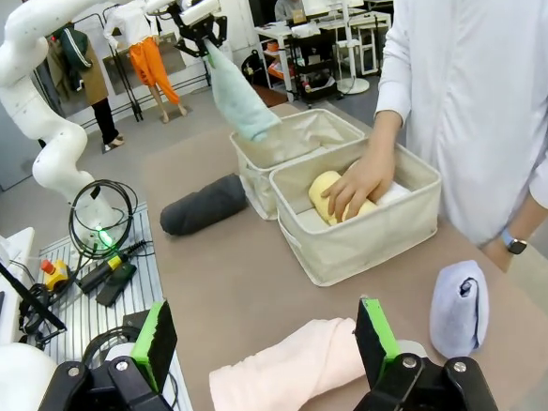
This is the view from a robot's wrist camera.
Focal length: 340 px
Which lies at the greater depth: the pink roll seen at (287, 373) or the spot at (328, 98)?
spot at (328, 98)
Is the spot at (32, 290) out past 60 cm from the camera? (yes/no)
yes
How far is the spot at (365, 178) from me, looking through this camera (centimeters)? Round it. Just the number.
61
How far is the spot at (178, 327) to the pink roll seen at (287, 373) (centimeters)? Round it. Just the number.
26
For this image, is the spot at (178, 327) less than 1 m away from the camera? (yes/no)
yes
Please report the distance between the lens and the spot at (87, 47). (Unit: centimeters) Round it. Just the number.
279
